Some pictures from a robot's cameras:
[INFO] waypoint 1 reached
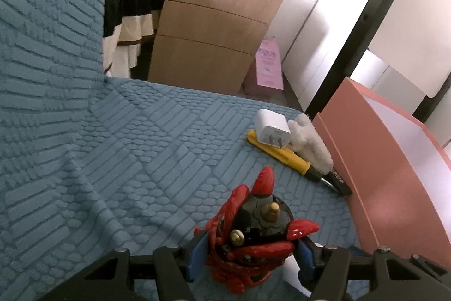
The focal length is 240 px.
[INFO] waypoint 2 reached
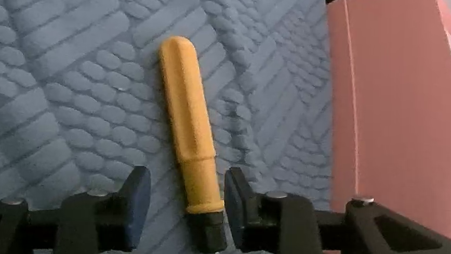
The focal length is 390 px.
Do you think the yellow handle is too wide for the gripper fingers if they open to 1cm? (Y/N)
Y.
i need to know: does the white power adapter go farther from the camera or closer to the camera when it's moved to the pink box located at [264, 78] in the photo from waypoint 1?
Farther.
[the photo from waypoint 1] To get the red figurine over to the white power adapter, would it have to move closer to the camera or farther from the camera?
Farther.
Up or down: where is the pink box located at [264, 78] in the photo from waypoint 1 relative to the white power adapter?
Up.
